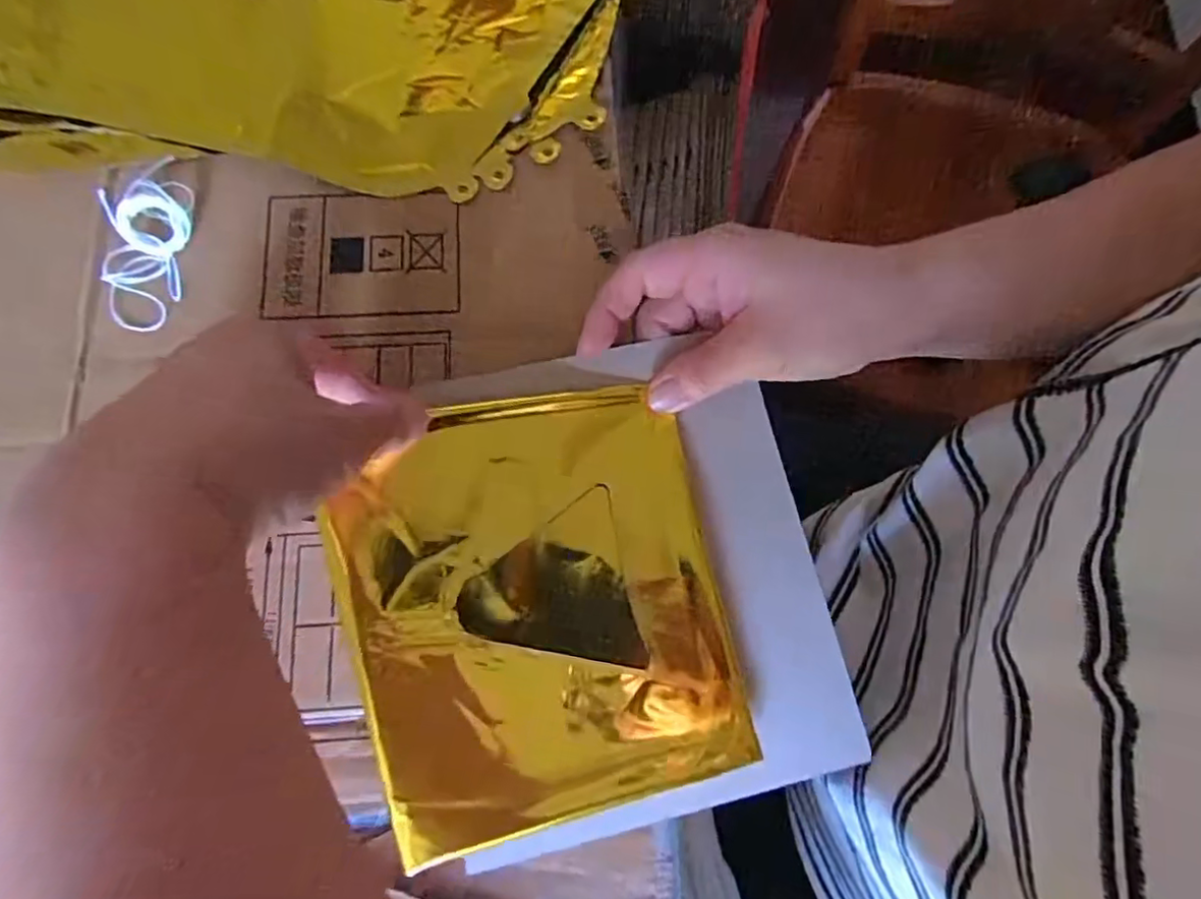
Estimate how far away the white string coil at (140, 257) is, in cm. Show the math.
Endpoints: (146, 164), (150, 333)
Physical span ~ 7.6 cm
Span in the image = sqrt((150 - 146)**2 + (333 - 164)**2) = 169 px
Focal length ~ 630 px
Depth = focal length * physical span / span in the image = 630 * 7.6 / 169 = 28.3 cm
